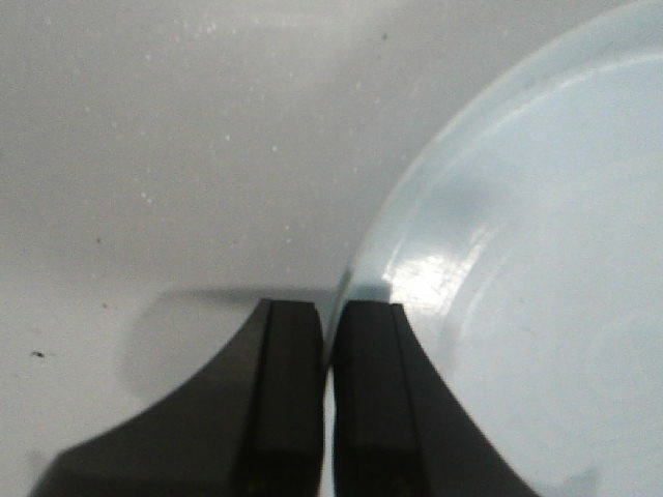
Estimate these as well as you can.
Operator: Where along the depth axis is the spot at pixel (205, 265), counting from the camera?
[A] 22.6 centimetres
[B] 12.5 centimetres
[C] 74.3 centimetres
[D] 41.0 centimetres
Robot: B
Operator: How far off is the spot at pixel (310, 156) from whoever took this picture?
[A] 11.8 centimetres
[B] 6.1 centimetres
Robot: A
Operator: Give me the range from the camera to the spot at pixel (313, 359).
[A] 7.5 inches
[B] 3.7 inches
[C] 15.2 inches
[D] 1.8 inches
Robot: B
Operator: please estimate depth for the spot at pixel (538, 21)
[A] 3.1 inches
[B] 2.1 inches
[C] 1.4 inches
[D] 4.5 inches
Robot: D
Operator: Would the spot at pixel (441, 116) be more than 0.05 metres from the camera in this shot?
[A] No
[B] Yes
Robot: B
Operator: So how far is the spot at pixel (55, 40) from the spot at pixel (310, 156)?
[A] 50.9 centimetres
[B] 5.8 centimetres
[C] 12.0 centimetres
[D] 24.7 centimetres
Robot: B
